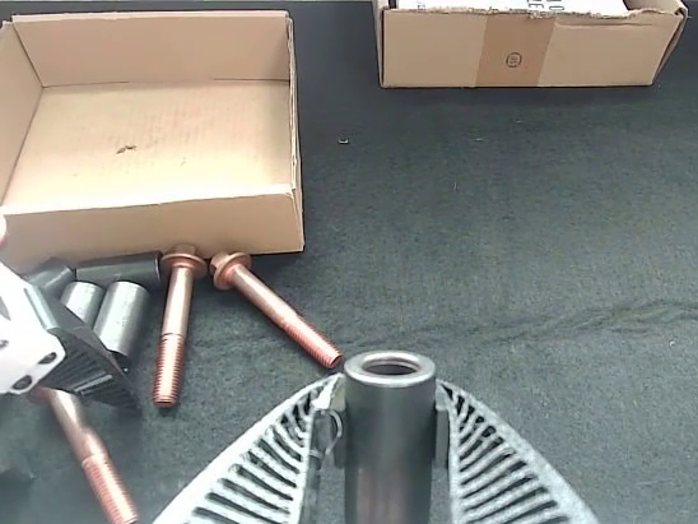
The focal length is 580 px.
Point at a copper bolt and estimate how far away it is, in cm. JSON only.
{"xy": [227, 267], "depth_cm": 27.7}
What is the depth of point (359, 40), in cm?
43.2
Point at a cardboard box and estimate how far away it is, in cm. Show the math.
Location: (431, 47)
Edge pixels: (377, 43), (675, 43)
Apparent span = 675 - 377 = 298 px
Physical span ≈ 19.1 cm
Distance from the camera = focal length * physical span / apparent span = 580 * 19.1 / 298 = 37.2 cm
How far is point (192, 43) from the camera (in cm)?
36.8
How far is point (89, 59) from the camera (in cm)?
36.6
